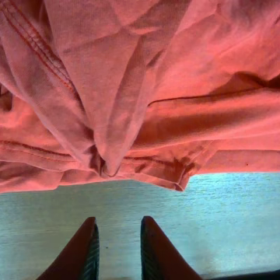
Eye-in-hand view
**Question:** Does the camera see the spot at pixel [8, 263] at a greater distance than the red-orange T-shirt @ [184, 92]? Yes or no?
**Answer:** yes

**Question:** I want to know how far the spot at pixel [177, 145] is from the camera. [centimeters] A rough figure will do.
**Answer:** 23 cm

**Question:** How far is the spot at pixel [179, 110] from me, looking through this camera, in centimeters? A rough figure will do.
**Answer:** 20 cm

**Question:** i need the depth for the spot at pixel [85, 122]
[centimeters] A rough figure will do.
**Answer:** 15 cm

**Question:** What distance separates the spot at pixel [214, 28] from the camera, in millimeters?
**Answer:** 152 mm

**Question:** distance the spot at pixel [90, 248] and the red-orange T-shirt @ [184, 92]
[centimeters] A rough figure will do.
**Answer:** 14 cm

